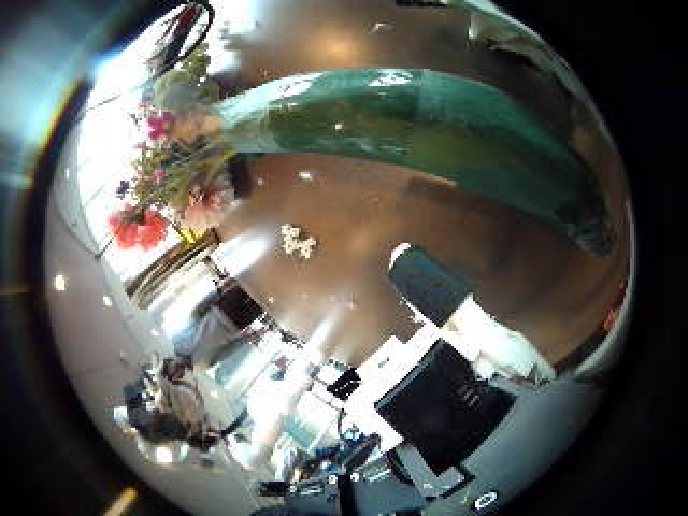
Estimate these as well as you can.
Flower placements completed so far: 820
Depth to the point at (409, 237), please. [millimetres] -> 100 mm
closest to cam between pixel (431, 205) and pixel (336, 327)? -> pixel (431, 205)
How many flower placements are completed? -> 820 placements
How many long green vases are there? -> One
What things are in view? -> Flowers, a green glass vase, a wooden surface, a black screen-like panel
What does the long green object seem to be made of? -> It seems to be made of glass.
